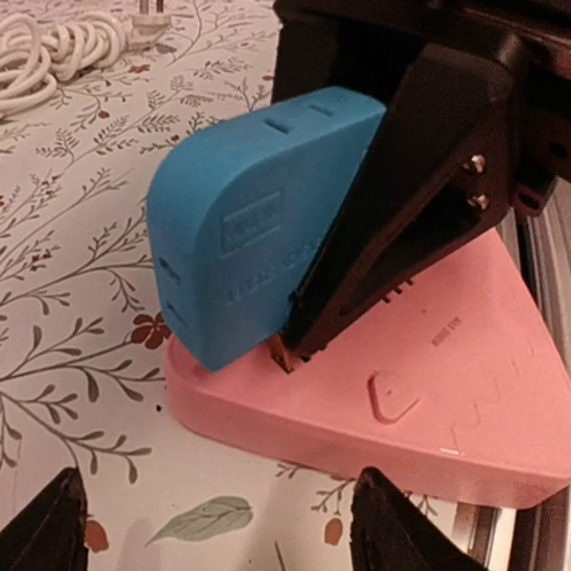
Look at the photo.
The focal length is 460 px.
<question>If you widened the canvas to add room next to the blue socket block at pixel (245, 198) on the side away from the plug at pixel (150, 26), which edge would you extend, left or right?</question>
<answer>right</answer>
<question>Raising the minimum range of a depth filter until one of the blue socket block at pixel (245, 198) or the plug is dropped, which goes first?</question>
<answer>the blue socket block</answer>
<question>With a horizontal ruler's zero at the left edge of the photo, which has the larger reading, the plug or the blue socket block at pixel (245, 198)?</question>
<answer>the blue socket block</answer>
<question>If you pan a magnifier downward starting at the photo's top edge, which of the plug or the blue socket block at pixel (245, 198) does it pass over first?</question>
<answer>the plug</answer>
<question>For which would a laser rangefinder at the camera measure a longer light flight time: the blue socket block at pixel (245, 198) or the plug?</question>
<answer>the plug</answer>
